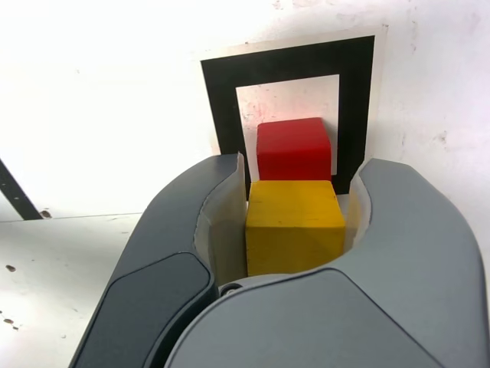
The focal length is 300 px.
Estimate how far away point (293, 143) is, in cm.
16.6
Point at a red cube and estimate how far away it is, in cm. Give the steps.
Position in the image: (292, 148)
Opposite edges: (256, 149), (331, 149)
Size in the image = 331 - 256 = 75 px
True size ≈ 4.0 cm
Distance from the camera = focal length · true size / size in the image = 300 · 4.0 / 75 = 16.0 cm
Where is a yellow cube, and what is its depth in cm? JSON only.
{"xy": [295, 227], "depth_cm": 11.7}
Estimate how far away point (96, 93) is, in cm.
18.9
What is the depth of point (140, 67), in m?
0.18
